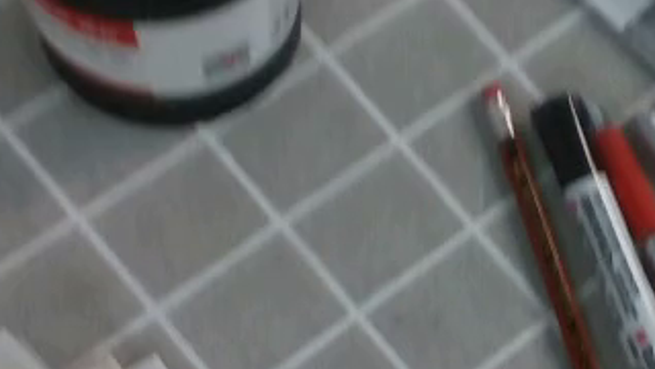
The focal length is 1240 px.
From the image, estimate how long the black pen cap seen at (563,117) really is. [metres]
0.028
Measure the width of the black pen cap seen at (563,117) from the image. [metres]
0.019
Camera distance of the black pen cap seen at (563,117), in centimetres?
39.8
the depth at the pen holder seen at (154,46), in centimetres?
33.6
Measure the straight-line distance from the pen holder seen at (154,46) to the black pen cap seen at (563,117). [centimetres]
13.3
